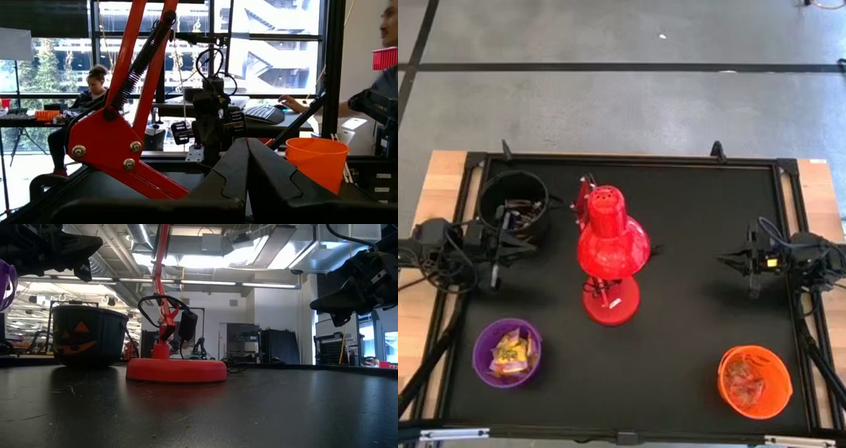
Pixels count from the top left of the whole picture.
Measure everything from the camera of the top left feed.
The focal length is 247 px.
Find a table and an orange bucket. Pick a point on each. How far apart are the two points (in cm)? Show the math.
Table: at (266, 131), depth ≈ 109.6 cm
Orange bucket: at (316, 162), depth ≈ 53.6 cm
Difference across the image ≈ 1.8 cm
Depth difference = 109.6 - 53.6 = 56.0 cm
Distance = sqrt(difference across the image^2 + depth difference^2) = sqrt(1.8^2 + 56.0^2) = 56.0 cm
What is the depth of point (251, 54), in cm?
333.1
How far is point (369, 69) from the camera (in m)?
2.85
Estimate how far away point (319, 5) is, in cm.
330.3
